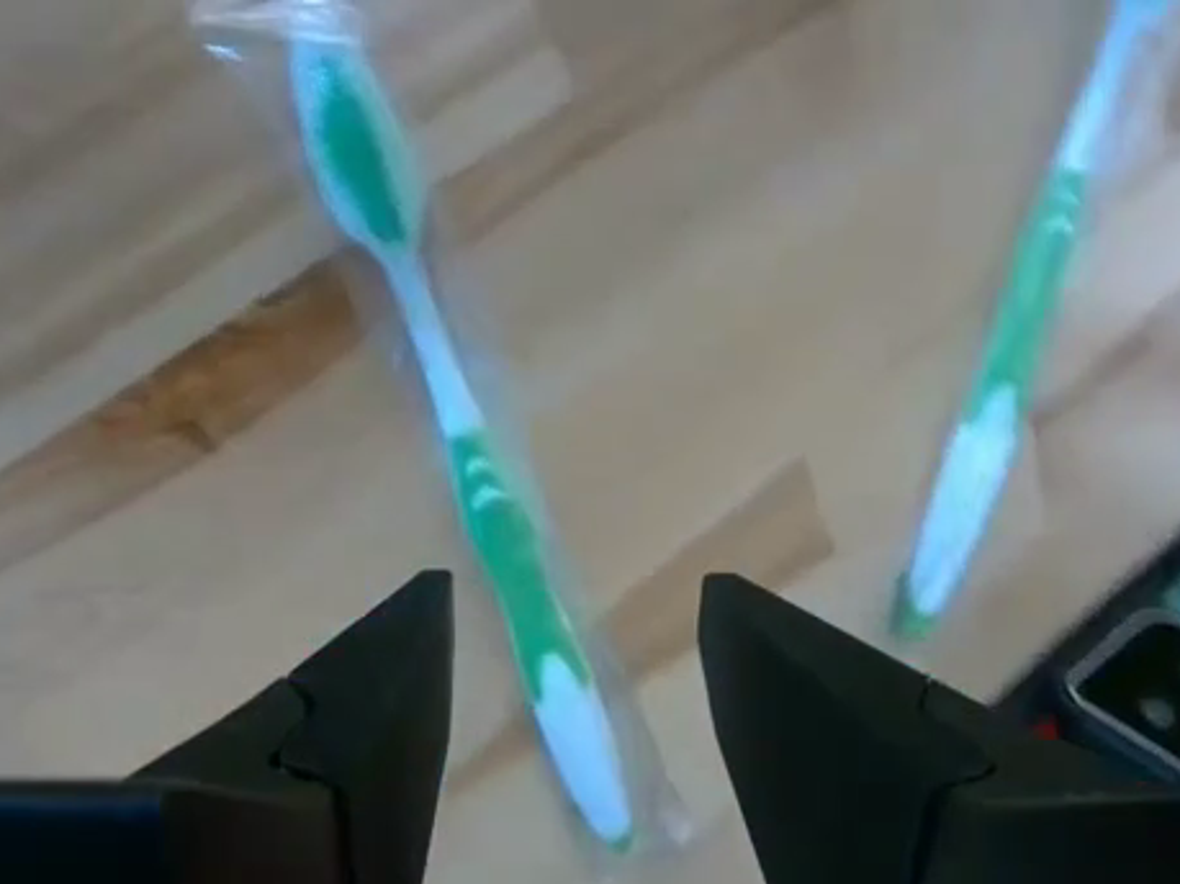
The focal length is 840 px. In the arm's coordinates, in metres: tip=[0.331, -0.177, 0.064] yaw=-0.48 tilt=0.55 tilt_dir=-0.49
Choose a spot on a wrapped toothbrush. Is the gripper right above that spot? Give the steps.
Wrapped toothbrush: at (466, 476)
Where the gripper would land: (407, 496)
Gap right in the picture ≈ 0.011 m
Gap up in the picture ≈ 0.002 m
Picture right, in the arm's axes = (cos(yaw), sin(yaw)) = (cos(-0.48), sin(-0.48)) = (0.887, -0.462)
Picture up, in the arm's axes = (-sin(yaw), cos(yaw)) = (0.462, 0.887)
Move = gap right × picture right + gap up × picture up = 0.011 × (0.887, -0.462) + 0.002 × (0.462, 0.887) = (0.011, -0.003) m
Target = tip + move = (0.331, -0.177) + (0.011, -0.003) = (0.342, -0.180) m
Distance to move = √(0.011² + (-0.003)²) = 0.011 m
Lined up (within 0.02 m)? 0.011 < 0.02, so yes
